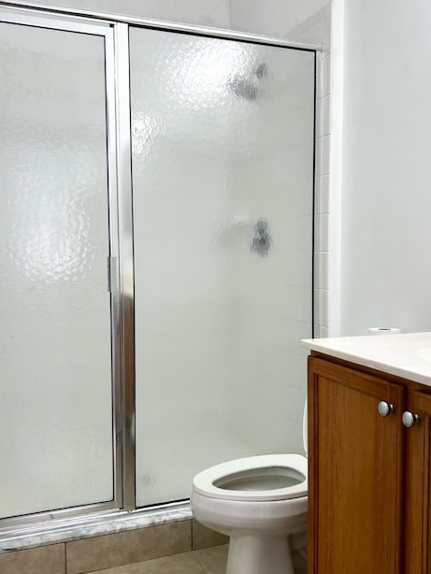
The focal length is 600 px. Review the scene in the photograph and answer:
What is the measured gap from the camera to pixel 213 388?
2.29m

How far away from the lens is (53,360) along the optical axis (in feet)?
6.99

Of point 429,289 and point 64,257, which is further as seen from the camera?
point 64,257

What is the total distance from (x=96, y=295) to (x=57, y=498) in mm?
737

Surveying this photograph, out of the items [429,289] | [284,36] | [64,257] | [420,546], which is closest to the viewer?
[420,546]

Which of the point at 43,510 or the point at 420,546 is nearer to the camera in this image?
the point at 420,546

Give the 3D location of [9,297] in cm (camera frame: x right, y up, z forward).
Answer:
(-69, -4, 206)

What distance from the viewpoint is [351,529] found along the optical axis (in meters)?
1.26

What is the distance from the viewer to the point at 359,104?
2.13 m

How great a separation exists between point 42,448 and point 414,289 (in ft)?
4.55

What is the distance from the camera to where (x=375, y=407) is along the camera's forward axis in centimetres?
118

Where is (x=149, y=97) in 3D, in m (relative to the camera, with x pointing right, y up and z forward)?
(-0.23, 0.67, 2.15)

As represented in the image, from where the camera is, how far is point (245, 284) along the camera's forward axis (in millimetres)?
2314

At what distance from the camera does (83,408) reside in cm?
217

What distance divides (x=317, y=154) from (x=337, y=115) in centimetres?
17

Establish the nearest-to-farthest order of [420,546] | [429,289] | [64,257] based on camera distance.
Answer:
[420,546] < [429,289] < [64,257]

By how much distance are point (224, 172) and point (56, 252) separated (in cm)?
68

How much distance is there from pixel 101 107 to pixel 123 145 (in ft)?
0.50

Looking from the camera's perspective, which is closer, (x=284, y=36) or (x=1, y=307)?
(x=1, y=307)

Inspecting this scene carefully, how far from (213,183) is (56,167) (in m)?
0.56

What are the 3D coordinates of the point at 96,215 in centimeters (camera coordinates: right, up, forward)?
(-41, 25, 213)

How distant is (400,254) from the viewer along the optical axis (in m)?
1.90

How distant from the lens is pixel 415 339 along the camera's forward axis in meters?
1.48
